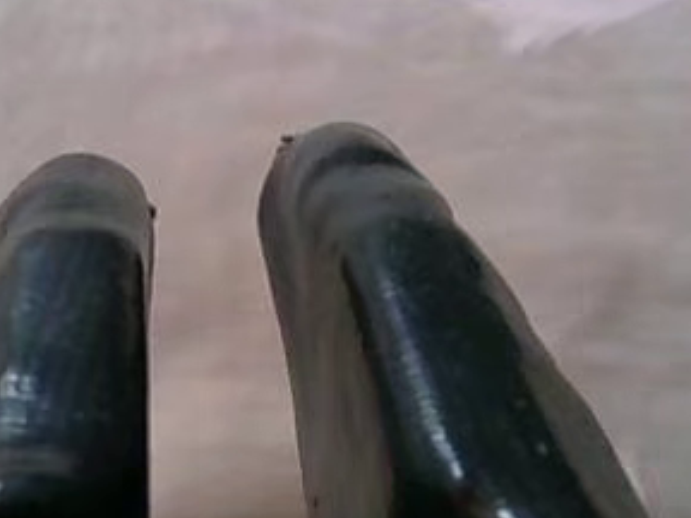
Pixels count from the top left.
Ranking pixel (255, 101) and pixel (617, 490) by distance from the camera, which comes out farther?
pixel (255, 101)
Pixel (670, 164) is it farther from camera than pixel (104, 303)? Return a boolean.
true
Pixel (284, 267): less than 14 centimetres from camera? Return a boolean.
true
